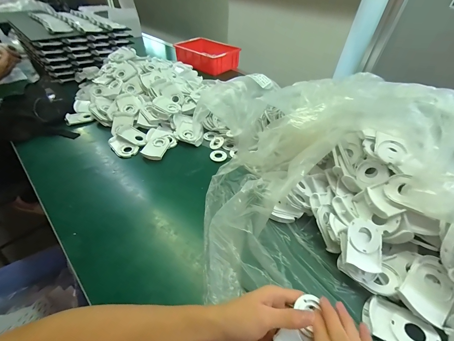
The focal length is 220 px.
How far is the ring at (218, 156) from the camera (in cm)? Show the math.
Edge pixels: (209, 156), (227, 156)
Physical size: about 4.9 cm
Size in the image = 227 - 209 = 18 px
Depth = focal length * physical size / size in the image = 220 * 4.9 / 18 = 59.9 cm
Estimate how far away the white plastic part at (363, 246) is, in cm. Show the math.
Edge pixels: (364, 219), (363, 270)
Physical size: about 8.2 cm
Size in the image = sqrt((364 - 363)^2 + (270 - 219)^2) = 51 px
Depth = focal length * physical size / size in the image = 220 * 8.2 / 51 = 35.4 cm
